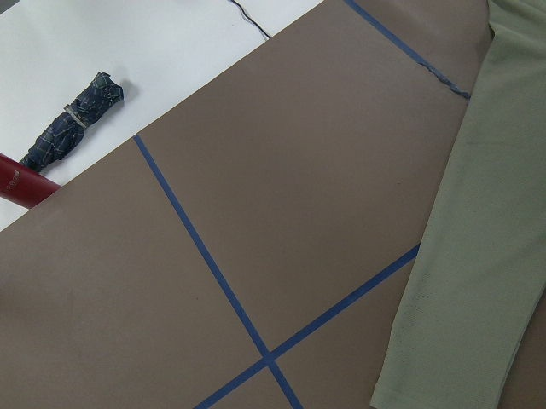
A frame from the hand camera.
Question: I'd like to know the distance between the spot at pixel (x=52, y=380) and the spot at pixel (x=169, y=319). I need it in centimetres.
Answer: 17.7 cm

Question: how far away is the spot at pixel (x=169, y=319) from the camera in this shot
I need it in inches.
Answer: 20.2 in

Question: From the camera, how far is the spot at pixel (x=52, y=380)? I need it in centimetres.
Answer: 51.9 cm

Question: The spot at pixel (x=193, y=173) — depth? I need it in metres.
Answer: 0.583 m

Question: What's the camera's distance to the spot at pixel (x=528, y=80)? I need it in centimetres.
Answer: 51.3 cm

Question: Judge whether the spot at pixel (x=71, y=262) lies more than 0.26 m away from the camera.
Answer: yes

